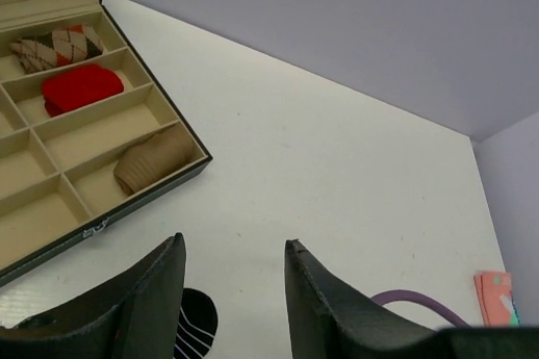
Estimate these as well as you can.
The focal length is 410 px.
Moving the box at (13, 200) away from the photo's centre by pushing: which side is the pusher on, right or left?
A. left B. right
Answer:
B
From the camera's view, to sweep the tan-brown sock at (149, 161) away from the gripper, do you sweep to the left?
A. yes B. no
Answer:
A
To push the tan-brown sock at (149, 161) off the nearer of the photo's left and right edges, which side of it do I poke, right or left?
A. left B. right
Answer:
B
